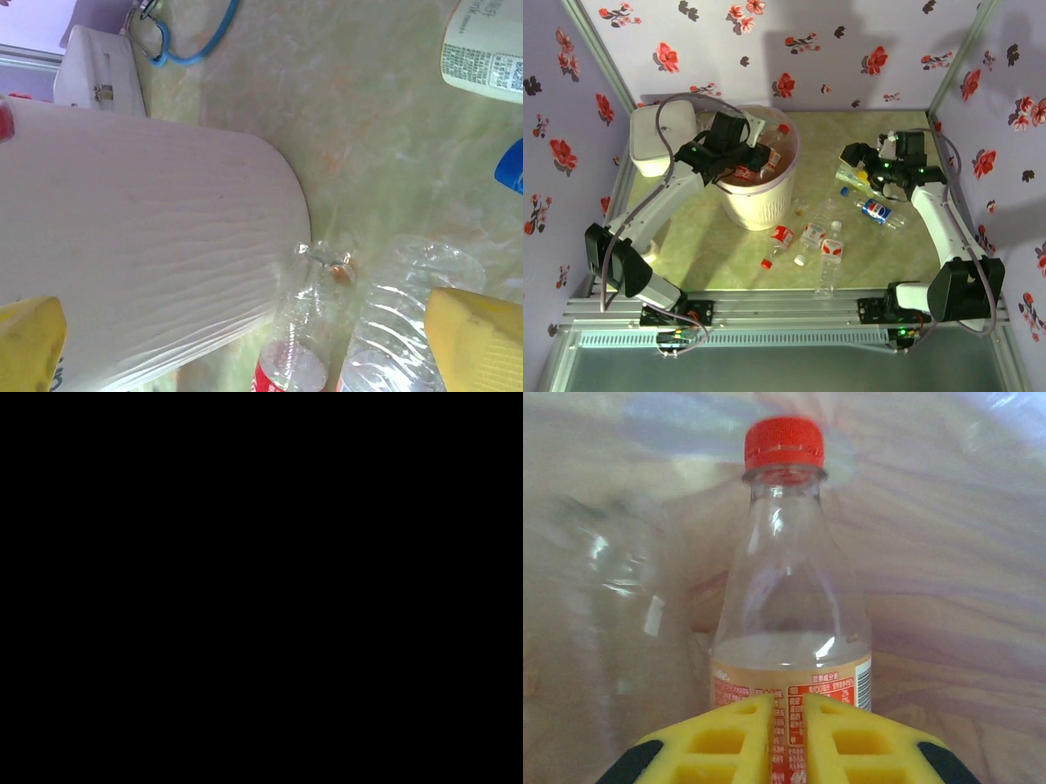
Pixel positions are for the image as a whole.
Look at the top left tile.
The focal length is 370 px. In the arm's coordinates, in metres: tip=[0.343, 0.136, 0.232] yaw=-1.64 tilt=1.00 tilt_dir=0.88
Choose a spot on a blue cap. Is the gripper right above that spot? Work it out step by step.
Blue cap: at (518, 167)
Spot straight below the gripper: (517, 236)
Offset right in the image ~ 0.012 m
Offset up in the image ~ 0.041 m
Image right, in the arm's axes = (cos(yaw), sin(yaw)) = (cos(-1.64), sin(-1.64)) = (-0.069, -0.998)
Image up, in the arm's axes = (-sin(yaw), cos(yaw)) = (0.998, -0.069)
Move = offset right * image right + offset up * image up = 0.012 * (-0.069, -0.998) + 0.041 * (0.998, -0.069) = (0.040, -0.015) m
New position = tip + move = (0.343, 0.136) + (0.040, -0.015) = (0.383, 0.121) m
Distance to move = sqrt(0.040**2 + (-0.015)**2) = 0.043 m
Lined up (within 0.02 m)? 0.043 >= 0.02, so no
